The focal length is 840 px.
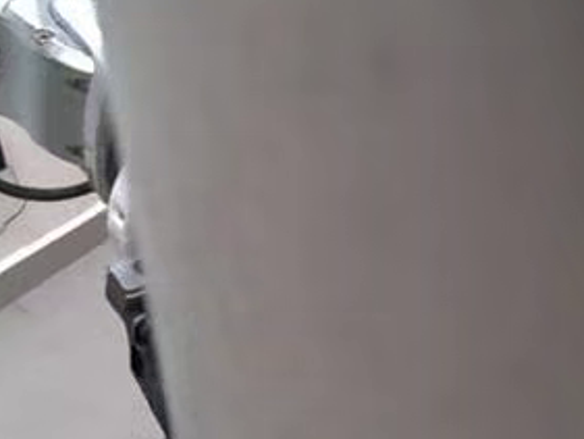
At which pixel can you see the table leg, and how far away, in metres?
(564, 281), 0.046 metres

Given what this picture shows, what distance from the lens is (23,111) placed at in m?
0.309

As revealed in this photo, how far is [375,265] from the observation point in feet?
0.162

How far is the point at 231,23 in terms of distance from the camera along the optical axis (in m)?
0.049

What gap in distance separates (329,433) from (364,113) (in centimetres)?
2.1

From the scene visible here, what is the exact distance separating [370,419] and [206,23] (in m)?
0.026

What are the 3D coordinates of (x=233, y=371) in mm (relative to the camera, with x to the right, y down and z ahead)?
(-4, 10, 57)

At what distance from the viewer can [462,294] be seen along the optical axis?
4.8 cm

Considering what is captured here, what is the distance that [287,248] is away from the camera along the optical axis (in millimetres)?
51

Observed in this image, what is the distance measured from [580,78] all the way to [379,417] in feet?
0.079

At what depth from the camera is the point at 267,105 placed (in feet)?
0.161

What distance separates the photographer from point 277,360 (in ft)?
0.179

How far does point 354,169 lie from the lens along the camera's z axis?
0.157 feet

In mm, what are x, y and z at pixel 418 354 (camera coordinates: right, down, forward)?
(8, 8, 50)
